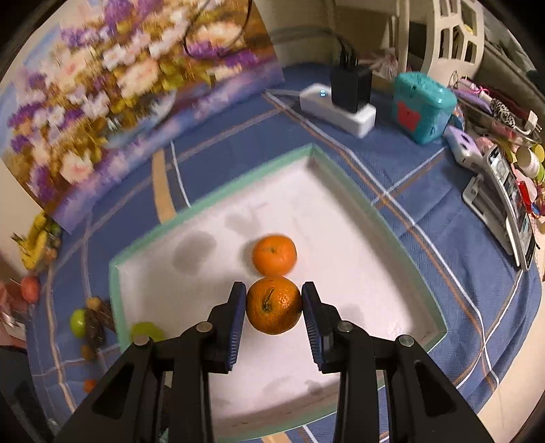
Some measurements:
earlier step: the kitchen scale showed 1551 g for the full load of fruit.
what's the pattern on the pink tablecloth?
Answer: the tablecloth is actually dark blue, with a striped, plaid-like pattern.
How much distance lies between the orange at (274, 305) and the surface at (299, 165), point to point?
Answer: 0.173 m.
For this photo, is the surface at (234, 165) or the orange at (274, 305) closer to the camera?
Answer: The orange at (274, 305).
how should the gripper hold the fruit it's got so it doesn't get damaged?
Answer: gently, without squeezing too hard
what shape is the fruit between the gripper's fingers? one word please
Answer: round
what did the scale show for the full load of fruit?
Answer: 1551 g
